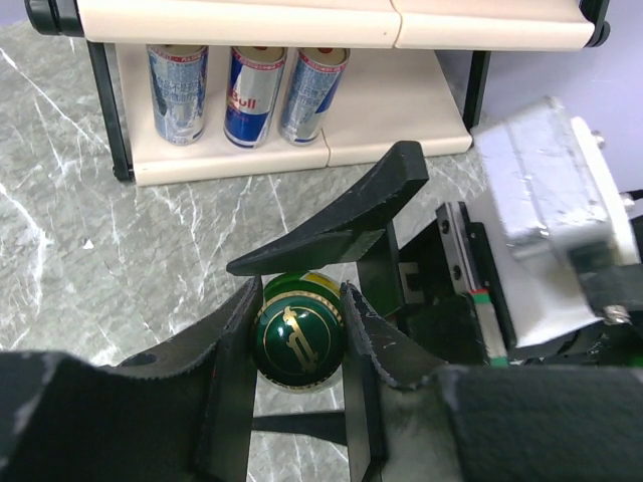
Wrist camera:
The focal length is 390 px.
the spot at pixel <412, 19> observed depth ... 31.8 cm.
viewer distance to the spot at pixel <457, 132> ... 57.7 cm.
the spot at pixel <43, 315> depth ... 37.3 cm.
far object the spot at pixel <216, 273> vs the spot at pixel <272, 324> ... The spot at pixel <216, 273>.
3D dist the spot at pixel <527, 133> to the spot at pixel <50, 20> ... 27.7 cm.
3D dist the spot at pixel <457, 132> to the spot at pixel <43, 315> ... 56.1 cm.
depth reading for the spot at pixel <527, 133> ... 10.4 cm.
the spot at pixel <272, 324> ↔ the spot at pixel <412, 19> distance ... 31.1 cm.
